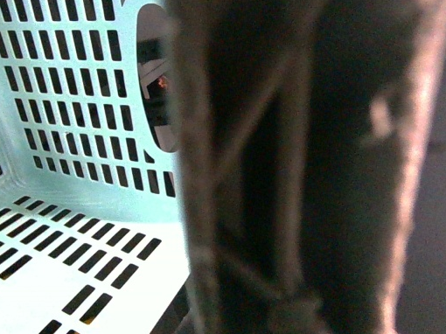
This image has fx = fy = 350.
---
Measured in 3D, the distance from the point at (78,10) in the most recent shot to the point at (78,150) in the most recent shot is 11 cm.
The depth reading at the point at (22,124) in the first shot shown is 31 cm.
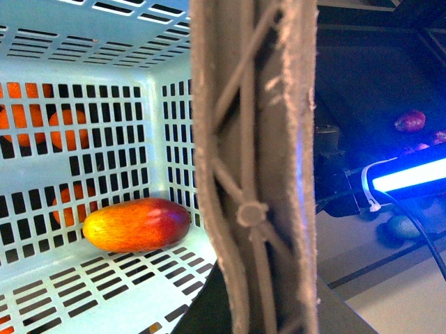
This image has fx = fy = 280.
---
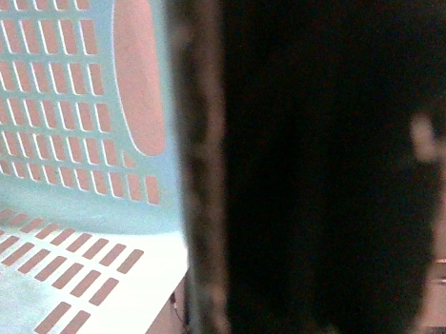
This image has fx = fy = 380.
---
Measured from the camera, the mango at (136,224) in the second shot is 29 cm away.
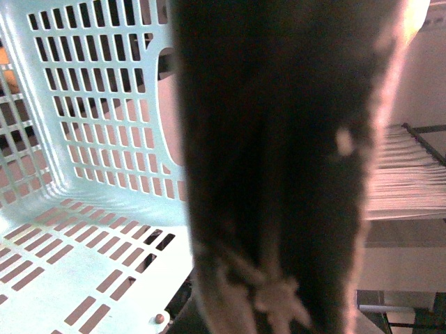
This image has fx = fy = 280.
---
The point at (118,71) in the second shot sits 30 cm from the camera.
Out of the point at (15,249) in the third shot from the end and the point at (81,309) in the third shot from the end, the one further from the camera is the point at (15,249) in the third shot from the end.
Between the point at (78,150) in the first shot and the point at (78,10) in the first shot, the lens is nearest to the point at (78,10) in the first shot.
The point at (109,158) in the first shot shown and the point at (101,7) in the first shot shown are 12 cm apart.
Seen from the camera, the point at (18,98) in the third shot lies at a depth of 28 cm.
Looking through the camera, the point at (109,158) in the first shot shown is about 29 cm away.
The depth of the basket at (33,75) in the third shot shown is 27 cm.
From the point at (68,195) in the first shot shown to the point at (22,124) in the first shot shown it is 7 cm.
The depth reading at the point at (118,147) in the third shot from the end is 32 cm.
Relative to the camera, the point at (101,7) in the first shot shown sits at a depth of 23 cm.
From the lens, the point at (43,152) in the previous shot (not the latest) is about 30 cm away.
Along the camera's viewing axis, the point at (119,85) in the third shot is 25 cm out.
